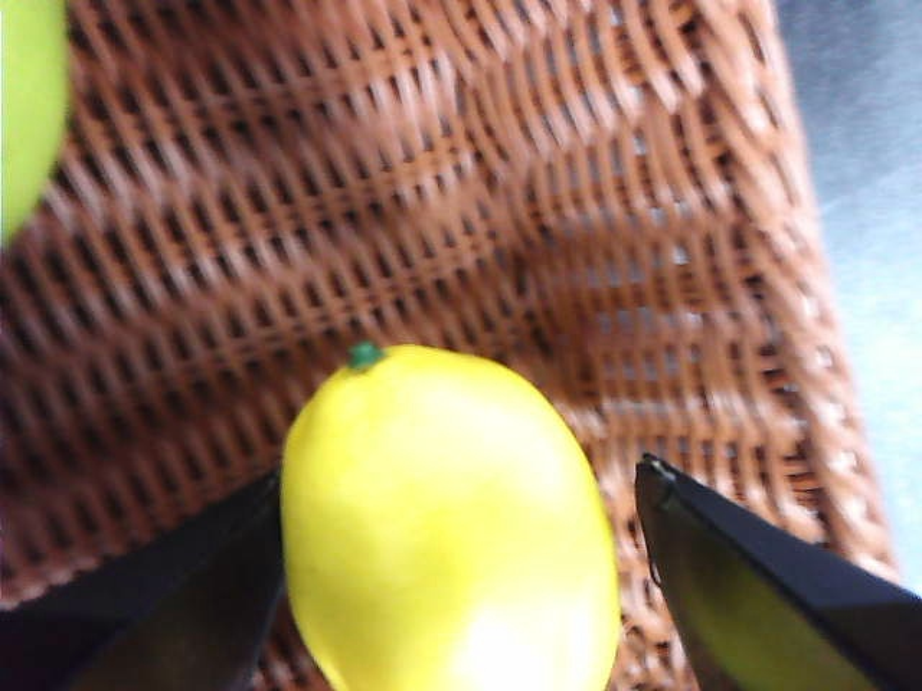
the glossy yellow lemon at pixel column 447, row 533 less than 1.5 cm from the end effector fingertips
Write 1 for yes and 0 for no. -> 0
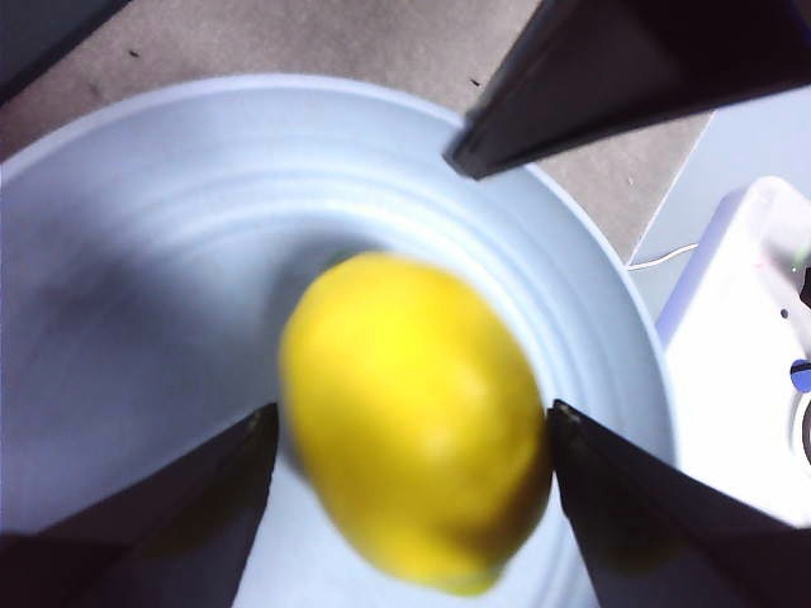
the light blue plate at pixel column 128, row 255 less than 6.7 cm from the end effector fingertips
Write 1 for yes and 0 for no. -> 0
